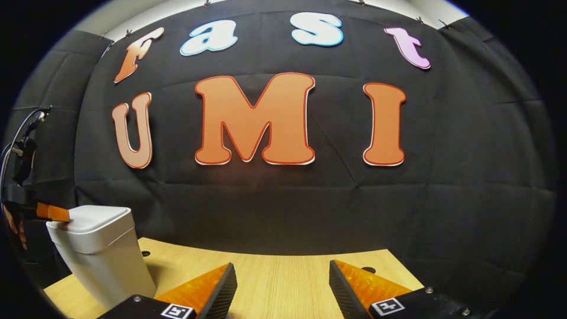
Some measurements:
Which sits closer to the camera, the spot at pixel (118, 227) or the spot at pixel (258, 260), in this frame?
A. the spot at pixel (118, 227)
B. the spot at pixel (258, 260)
A
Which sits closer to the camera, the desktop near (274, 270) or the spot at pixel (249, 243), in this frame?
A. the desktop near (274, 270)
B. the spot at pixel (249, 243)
A
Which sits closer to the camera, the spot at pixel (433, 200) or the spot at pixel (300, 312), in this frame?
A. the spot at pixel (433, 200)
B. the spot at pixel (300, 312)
B
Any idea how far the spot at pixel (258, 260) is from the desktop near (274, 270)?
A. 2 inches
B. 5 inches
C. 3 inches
C
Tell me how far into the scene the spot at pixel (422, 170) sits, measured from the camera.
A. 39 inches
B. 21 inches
B
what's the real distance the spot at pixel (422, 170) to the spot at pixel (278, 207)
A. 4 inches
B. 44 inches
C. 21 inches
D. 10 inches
C
